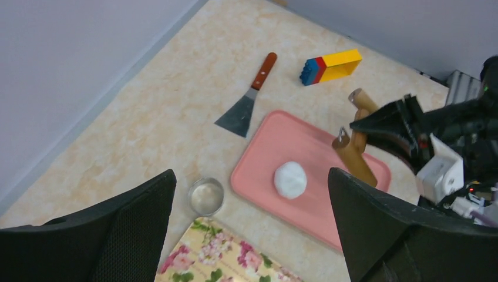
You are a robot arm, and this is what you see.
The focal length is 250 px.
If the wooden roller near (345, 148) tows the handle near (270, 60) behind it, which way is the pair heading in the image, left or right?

right

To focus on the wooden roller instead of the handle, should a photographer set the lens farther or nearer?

nearer

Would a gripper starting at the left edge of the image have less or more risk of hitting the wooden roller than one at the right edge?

less

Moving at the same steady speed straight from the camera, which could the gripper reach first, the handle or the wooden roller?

the wooden roller

